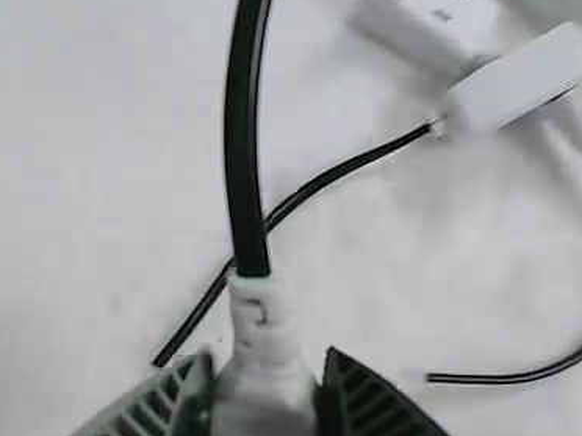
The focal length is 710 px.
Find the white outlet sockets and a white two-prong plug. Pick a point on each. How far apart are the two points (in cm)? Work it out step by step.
White outlet sockets: at (521, 80), depth ≈ 22.9 cm
White two-prong plug: at (268, 407), depth ≈ 11.8 cm
Offset across the image ≈ 11.4 cm
Depth offset = 22.9 - 11.8 = 11.1 cm
Distance = √(offset across the image² + depth offset²) = √(11.4² + 11.1²) = 15.9 cm
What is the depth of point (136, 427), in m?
0.106
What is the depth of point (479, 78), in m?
0.228
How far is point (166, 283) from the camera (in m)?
0.226
